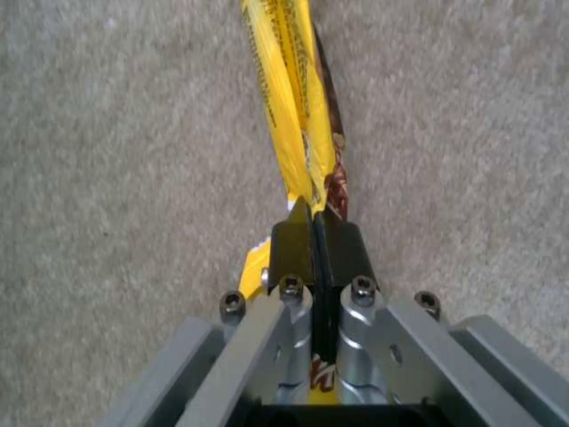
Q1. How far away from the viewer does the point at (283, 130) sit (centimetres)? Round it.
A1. 14

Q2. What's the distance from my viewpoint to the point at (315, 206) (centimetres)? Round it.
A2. 14

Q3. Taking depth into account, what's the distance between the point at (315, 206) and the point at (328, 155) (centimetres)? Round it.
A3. 2

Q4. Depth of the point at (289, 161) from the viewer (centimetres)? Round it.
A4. 14

